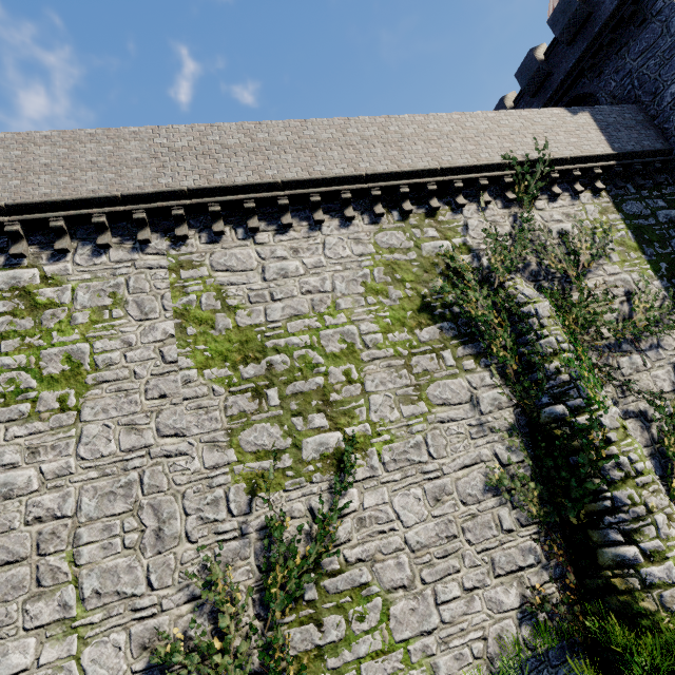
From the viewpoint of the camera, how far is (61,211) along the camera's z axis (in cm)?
902

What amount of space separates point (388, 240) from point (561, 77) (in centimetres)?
1529

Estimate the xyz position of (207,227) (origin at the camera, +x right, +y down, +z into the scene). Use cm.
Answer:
(-383, -324, 991)

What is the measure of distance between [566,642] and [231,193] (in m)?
14.2

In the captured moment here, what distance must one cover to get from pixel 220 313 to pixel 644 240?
15.1 meters

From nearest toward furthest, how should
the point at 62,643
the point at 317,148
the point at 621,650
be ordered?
1. the point at 62,643
2. the point at 621,650
3. the point at 317,148

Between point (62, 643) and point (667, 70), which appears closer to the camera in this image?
point (62, 643)

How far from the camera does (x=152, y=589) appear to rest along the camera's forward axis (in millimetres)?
6930

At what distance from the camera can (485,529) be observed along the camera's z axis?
8.26 m

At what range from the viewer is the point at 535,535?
8391 mm

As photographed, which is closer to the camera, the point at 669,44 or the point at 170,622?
the point at 170,622

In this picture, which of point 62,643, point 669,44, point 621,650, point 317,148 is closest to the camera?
point 62,643

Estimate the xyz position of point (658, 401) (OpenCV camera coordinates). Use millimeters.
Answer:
(9716, 1931, 10211)

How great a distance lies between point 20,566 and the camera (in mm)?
6738

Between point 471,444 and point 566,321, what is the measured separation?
195 inches

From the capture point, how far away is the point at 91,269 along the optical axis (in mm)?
8977

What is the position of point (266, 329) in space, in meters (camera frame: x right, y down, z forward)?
(-1.93, -0.21, 9.13)

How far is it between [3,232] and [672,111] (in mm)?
23507

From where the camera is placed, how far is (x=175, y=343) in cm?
866

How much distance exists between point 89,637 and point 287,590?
3823 millimetres

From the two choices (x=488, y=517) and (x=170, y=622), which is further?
(x=488, y=517)

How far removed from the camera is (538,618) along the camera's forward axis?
301 inches

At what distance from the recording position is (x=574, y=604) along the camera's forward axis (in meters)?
7.95
